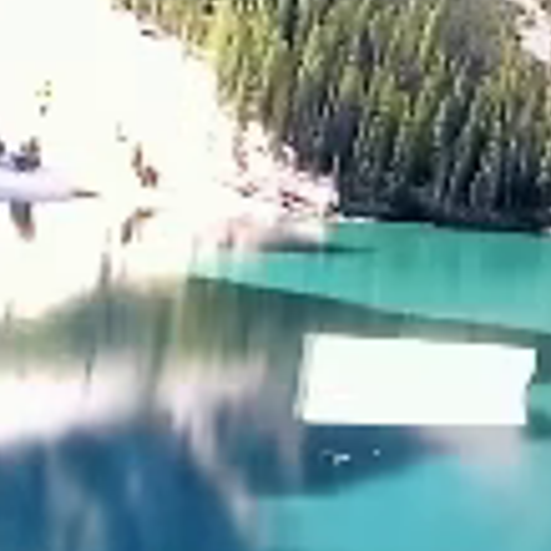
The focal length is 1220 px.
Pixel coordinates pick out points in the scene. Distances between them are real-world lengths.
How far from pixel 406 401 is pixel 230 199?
0.10m

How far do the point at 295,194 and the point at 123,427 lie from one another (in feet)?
0.31

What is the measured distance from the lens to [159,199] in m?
0.38

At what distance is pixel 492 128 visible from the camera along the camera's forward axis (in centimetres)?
43.7

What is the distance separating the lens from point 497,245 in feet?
1.47

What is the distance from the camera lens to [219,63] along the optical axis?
0.39m

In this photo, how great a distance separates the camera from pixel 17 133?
35.9 centimetres

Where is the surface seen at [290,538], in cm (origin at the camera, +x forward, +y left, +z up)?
(42.2, -0.6, -9.2)

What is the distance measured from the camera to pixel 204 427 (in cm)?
40.1

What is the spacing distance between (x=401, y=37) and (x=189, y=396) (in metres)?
0.14

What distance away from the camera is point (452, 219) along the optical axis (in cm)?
43.6

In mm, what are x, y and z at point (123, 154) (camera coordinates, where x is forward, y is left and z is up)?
(375, 46, 37)

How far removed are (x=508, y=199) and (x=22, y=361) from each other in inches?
7.32

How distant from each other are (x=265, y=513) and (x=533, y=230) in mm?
143

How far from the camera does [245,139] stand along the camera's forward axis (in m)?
0.39

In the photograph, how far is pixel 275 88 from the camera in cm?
39.5

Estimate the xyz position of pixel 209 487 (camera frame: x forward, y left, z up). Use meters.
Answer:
(0.404, 0.022, -0.071)

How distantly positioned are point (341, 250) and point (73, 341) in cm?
9.9
